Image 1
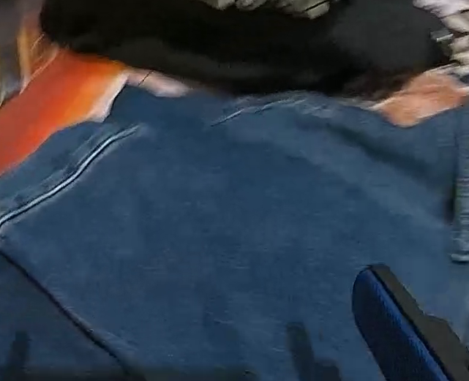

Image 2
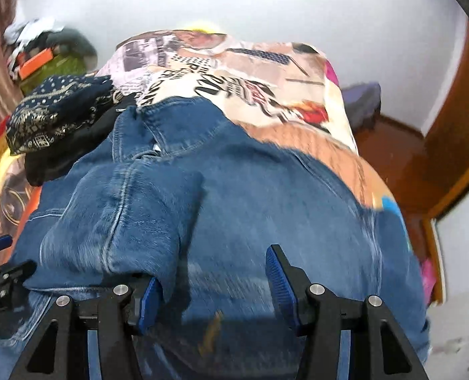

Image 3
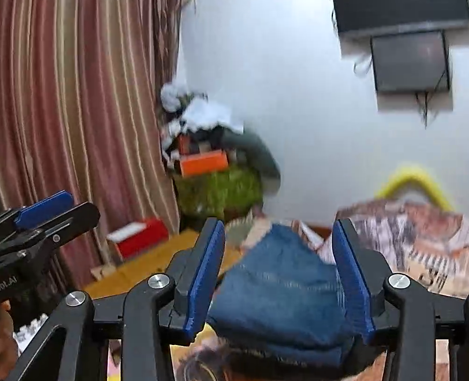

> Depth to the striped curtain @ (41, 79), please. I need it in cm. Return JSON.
{"answer_cm": 126.4}
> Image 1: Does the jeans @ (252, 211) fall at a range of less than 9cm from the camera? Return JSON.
{"answer": false}
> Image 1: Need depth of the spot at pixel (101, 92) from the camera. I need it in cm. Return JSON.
{"answer_cm": 28.3}
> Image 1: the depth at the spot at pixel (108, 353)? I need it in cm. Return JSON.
{"answer_cm": 16.4}
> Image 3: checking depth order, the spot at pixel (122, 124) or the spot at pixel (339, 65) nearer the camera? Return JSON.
{"answer": "spot at pixel (339, 65)"}
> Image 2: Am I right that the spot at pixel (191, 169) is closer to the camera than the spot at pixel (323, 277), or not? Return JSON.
{"answer": false}
